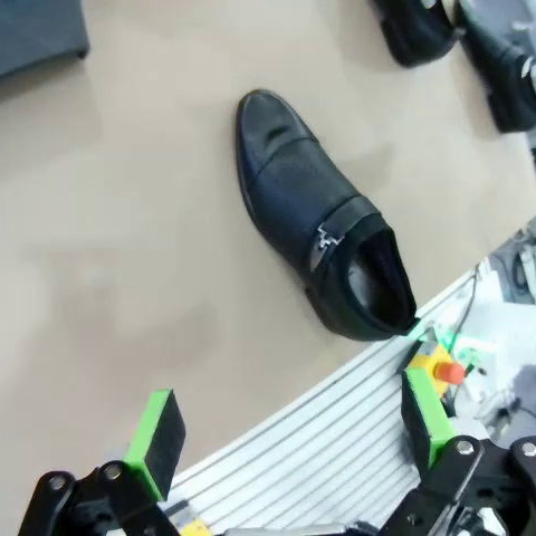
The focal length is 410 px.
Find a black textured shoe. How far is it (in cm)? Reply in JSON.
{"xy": [325, 228], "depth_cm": 35.1}
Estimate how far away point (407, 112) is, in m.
0.506
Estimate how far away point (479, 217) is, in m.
0.587
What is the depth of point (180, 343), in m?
0.360
